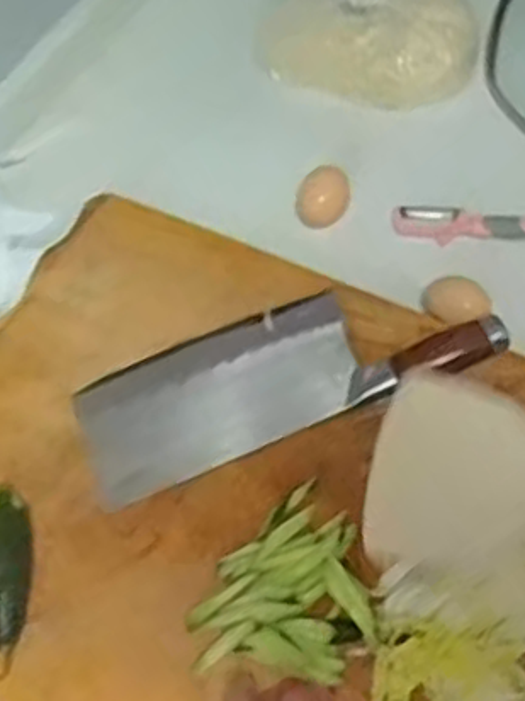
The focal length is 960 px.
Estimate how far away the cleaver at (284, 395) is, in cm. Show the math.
Endpoints: (96, 478), (497, 317)
Physical size: about 31.4 cm
Size in the image = sqrt((497 - 96)^2 + (478 - 317)^2) = 432 px
Depth = focal length * physical size / size in the image = 960 * 31.4 / 432 = 69.8 cm
